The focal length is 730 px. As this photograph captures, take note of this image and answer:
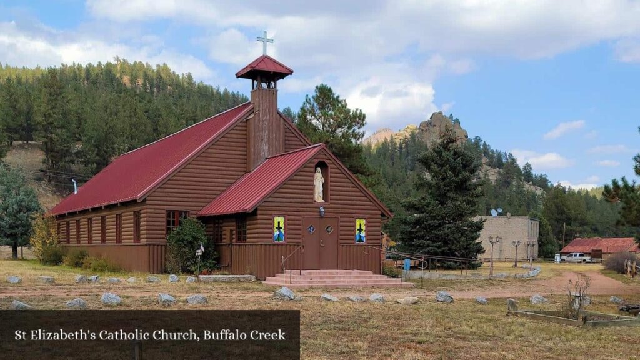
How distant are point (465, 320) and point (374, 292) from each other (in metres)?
7.98

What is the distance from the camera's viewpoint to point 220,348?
12312 millimetres

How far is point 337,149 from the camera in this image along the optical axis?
55.3 meters

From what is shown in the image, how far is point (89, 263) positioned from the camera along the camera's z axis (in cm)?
3641

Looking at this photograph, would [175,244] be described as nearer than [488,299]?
No

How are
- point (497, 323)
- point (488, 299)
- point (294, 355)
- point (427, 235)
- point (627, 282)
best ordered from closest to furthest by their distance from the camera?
point (294, 355), point (497, 323), point (488, 299), point (627, 282), point (427, 235)

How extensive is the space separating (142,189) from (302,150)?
7.48 m

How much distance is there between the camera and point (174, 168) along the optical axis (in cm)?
3269

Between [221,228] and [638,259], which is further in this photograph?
[638,259]

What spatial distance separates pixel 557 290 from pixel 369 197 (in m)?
8.44

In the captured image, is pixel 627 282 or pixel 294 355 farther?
pixel 627 282

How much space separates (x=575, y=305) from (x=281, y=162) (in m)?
17.7

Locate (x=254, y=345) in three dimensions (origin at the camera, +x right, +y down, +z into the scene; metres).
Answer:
(-1.13, 2.86, 12.70)

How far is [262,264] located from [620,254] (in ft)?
101

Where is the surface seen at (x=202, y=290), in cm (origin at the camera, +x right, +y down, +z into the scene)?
(-360, 341, 2255)

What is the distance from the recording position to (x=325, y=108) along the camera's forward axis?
189ft

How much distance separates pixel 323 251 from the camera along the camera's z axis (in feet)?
99.2

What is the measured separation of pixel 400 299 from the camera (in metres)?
21.0

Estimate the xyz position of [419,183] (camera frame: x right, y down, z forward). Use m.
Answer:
(6.09, 0.21, 45.12)

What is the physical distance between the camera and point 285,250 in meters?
29.5

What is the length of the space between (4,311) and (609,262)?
43.1m

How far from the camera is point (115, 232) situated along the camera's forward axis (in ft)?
118

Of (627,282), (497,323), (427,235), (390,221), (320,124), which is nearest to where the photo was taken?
(497,323)
